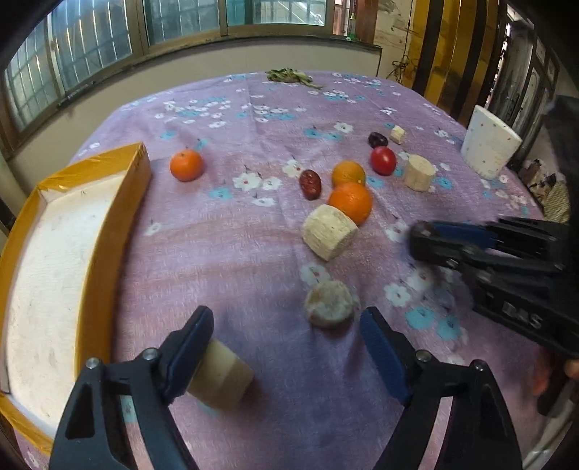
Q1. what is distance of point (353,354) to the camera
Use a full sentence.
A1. The distance between the lens and point (353,354) is 0.122 meters.

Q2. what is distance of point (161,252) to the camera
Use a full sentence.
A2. The distance between the lens and point (161,252) is 0.161 meters.

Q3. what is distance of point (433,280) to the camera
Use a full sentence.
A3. The distance between the lens and point (433,280) is 0.148 meters.

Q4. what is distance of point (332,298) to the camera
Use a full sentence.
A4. The distance between the lens and point (332,298) is 0.130 meters.

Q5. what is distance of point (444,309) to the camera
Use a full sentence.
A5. The distance between the lens and point (444,309) is 0.135 meters.

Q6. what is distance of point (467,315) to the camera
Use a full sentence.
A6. The distance between the lens and point (467,315) is 0.132 meters.

